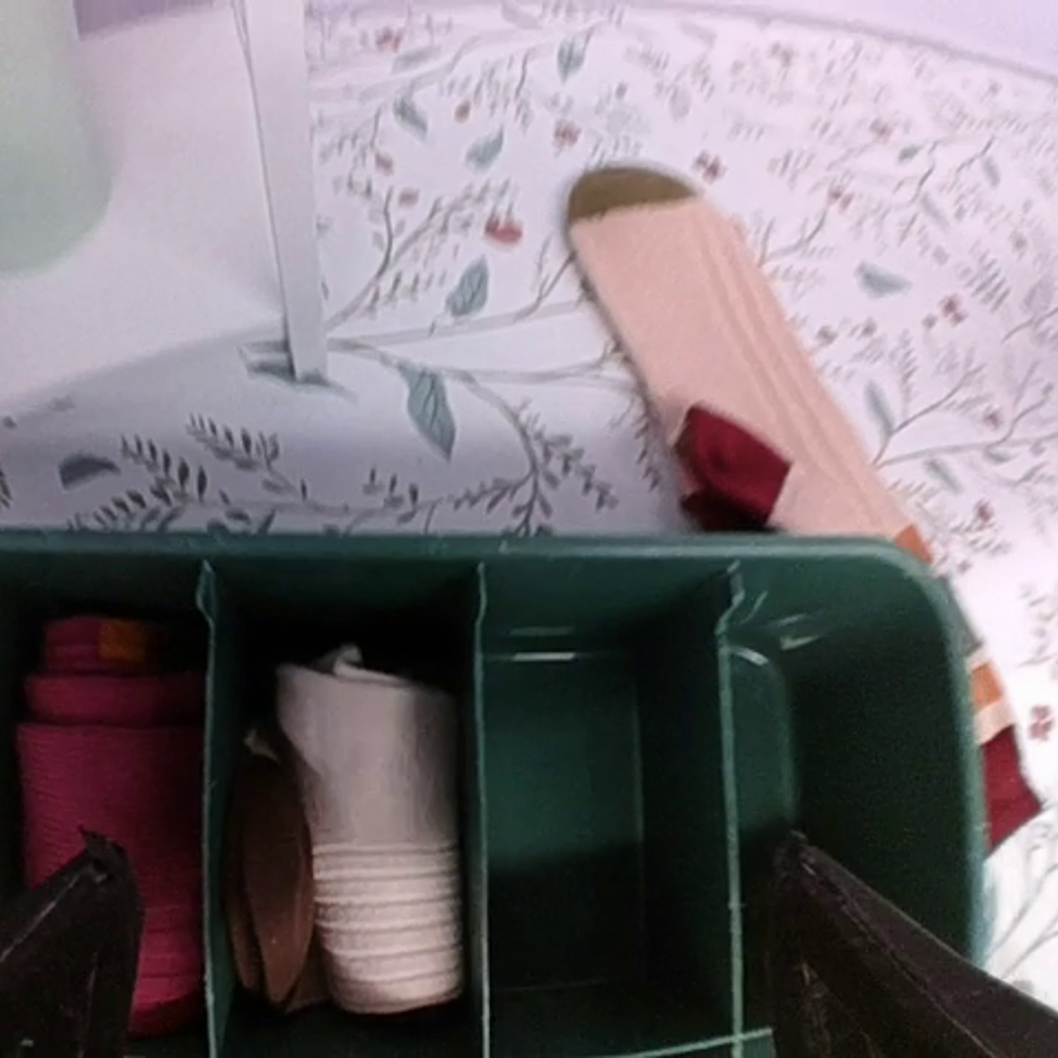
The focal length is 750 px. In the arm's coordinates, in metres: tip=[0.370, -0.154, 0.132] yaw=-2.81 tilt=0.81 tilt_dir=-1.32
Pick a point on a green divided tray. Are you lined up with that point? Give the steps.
Green divided tray: at (686, 699)
Where the gripper would land if lowered straight down: (420, 853)
Error right in the image ≈ 0.070 m
Error up in the image ≈ 0.038 m
Image right, in the arm's axes = (cos(yaw), sin(yaw)) = (cos(-2.81), sin(-2.81)) = (-0.946, -0.326)
Image up, in the arm's axes = (-sin(yaw), cos(yaw)) = (0.326, -0.946)
Move = error right * image right + error up * image up = 0.070 * (-0.946, -0.326) + 0.038 * (0.326, -0.946) = (-0.054, -0.059) m
Target = tip + move = (0.370, -0.154) + (-0.054, -0.059) = (0.316, -0.213) m
Length of the move = sqrt((-0.054)^2 + (-0.059)^2) = 0.080 m
Lined up (within 0.02 m)? 0.080 >= 0.02, so no
